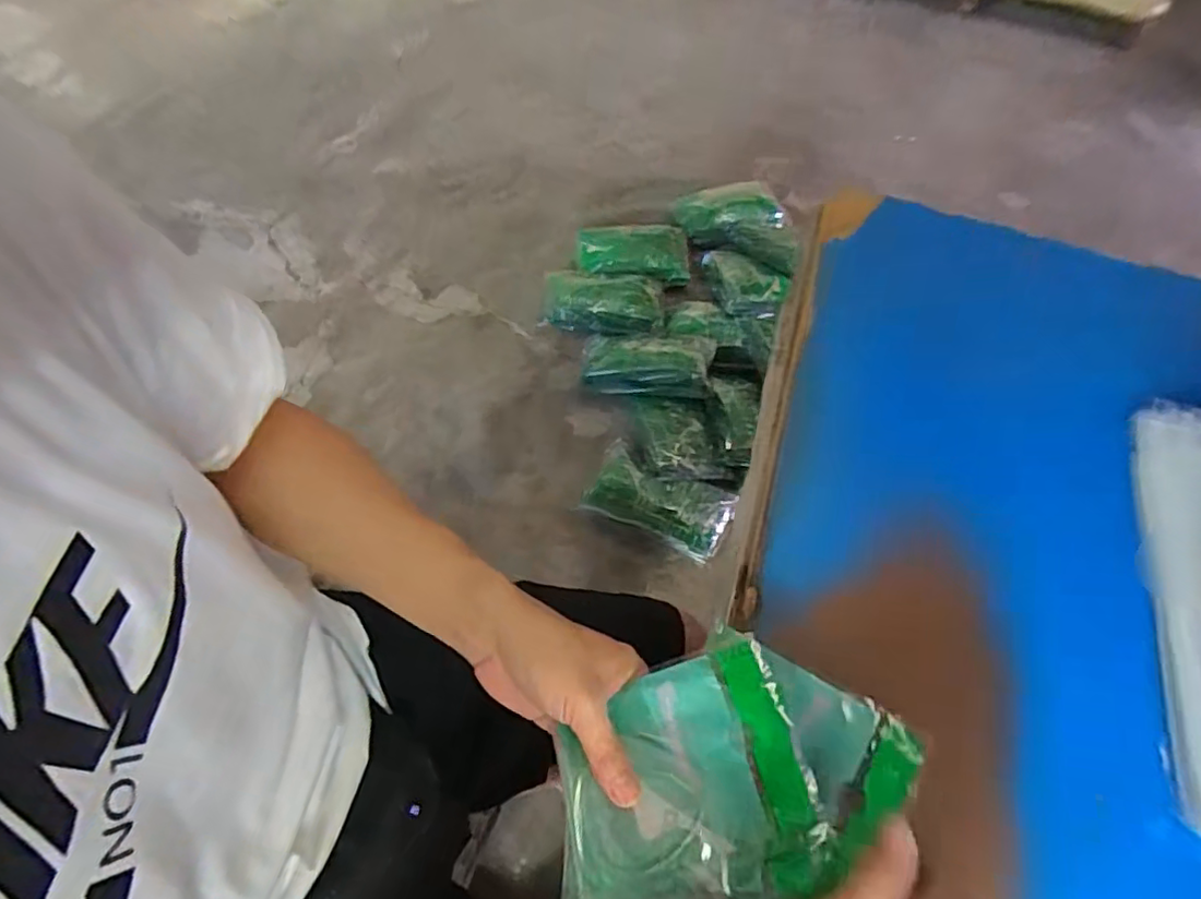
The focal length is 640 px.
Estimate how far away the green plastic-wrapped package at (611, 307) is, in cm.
143.2
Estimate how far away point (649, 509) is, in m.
1.171
